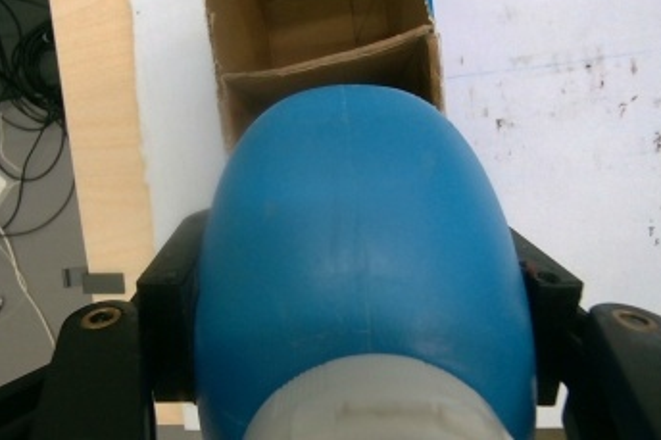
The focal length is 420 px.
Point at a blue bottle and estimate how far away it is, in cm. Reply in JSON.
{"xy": [356, 258], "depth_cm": 6.9}
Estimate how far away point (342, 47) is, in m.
0.336
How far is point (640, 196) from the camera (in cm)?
32.2
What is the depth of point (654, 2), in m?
0.309
